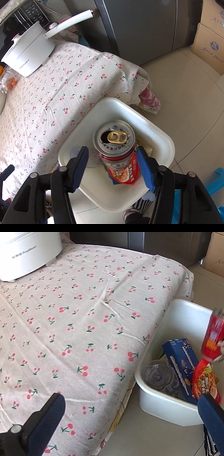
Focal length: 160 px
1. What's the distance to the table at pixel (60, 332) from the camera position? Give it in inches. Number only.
9.1
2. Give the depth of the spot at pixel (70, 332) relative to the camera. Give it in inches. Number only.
9.0
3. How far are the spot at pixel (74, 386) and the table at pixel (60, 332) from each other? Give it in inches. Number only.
3.6
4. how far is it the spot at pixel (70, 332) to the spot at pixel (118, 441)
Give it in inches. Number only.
13.6
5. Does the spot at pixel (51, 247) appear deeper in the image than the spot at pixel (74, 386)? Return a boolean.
true
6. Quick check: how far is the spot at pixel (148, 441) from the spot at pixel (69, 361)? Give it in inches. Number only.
13.8
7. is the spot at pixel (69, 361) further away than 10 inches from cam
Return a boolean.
false
